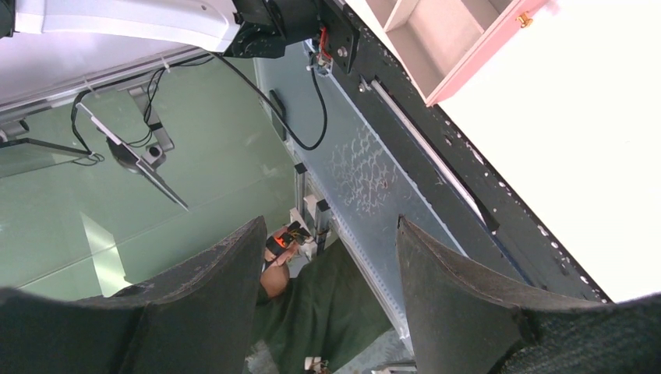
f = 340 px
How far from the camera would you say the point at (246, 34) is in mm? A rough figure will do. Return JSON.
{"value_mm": 406}

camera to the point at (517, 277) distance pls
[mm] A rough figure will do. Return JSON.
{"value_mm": 338}

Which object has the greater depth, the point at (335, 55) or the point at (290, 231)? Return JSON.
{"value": "point at (290, 231)"}

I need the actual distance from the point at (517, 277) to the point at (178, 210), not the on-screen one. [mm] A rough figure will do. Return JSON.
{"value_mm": 1593}

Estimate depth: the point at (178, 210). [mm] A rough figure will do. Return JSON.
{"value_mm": 1626}

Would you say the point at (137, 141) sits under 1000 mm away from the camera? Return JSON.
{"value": true}

